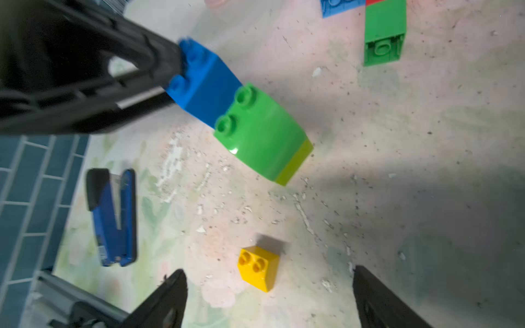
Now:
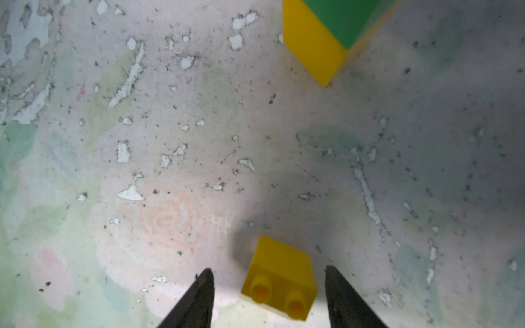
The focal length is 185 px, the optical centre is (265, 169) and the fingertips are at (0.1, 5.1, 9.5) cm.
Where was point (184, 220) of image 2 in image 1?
[221, 241]
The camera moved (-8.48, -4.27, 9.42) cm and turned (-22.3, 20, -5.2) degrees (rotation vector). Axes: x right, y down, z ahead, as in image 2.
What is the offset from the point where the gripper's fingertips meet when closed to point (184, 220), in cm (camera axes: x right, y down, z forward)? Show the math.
In image 1: (221, 241)
Lens distortion: small, but non-square pixels can throw off triangulation
Depth ~ 11.4 cm
Right of the camera ~ -5.0 cm
Down from the camera ~ 2.9 cm
From the fingertips = (right, down, depth) - fingertips = (-5.0, 2.9, 11.4) - (0.1, 5.1, 9.5) = (-5.1, -2.2, 1.9) cm
Would the fingertips close on that exact spot? no
